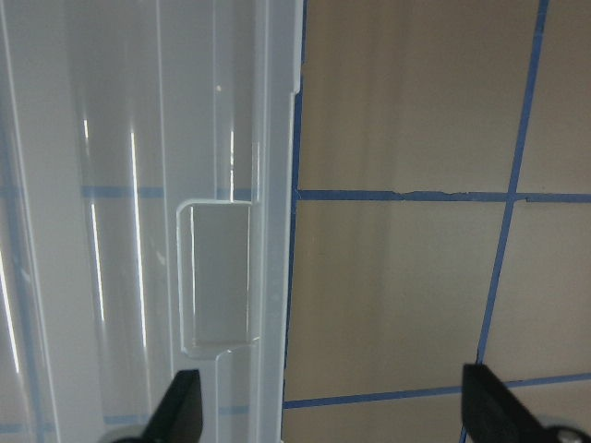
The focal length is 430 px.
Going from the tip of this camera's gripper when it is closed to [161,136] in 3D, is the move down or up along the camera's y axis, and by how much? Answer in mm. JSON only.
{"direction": "up", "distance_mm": 132}

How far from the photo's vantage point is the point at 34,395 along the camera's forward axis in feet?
1.361

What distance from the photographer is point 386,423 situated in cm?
51.0

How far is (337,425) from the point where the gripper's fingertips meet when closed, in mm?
382

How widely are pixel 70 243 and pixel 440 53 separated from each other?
1.238 feet

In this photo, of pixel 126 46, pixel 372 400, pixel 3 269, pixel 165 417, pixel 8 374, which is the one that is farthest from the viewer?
pixel 372 400

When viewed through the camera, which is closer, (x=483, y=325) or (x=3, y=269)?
(x=3, y=269)

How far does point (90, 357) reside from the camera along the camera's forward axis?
0.416 meters

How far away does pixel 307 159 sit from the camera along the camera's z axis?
1.319 feet

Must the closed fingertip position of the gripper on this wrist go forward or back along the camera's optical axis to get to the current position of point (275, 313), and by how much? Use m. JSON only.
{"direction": "forward", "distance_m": 0.102}

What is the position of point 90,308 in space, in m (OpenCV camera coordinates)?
(-0.194, 0.082, 0.402)

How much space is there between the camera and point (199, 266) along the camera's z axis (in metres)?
0.411

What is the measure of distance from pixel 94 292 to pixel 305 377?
0.234 m

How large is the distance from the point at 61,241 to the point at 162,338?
0.132 metres

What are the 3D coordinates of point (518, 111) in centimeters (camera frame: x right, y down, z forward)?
(22.2, -11.1, 43.0)

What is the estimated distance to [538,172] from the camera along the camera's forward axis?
0.454m

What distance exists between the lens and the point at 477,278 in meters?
0.477

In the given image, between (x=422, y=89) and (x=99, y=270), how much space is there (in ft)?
1.130

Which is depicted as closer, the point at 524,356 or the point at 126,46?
the point at 126,46

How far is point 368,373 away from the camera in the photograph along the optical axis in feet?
1.590

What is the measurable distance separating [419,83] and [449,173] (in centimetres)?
9.5

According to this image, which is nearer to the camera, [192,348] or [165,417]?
[165,417]

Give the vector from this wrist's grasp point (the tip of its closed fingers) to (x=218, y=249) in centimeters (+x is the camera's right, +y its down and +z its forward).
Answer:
(-8.7, -3.1, 25.0)

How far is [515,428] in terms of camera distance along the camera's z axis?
0.360 ft

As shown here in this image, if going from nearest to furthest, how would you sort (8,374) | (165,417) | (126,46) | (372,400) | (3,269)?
(165,417) → (126,46) → (3,269) → (8,374) → (372,400)

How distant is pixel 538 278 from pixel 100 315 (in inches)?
18.63

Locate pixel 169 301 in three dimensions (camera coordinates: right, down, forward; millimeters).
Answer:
(-124, 77, 415)
